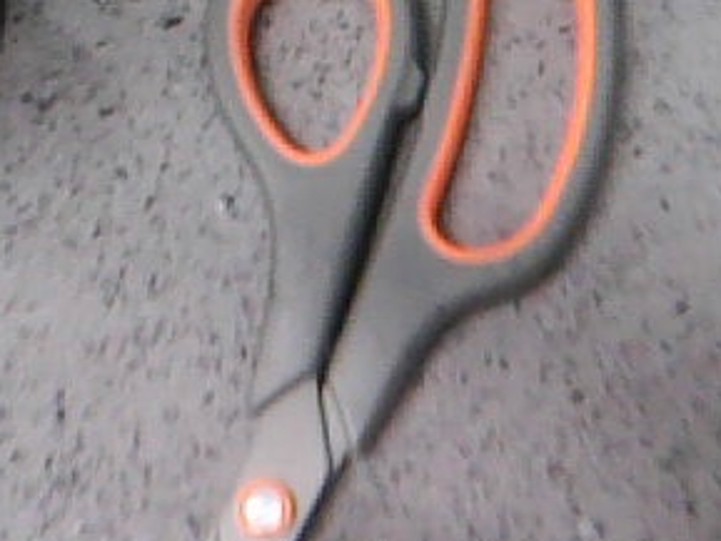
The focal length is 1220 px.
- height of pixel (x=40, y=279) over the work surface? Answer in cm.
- 0.0 centimetres
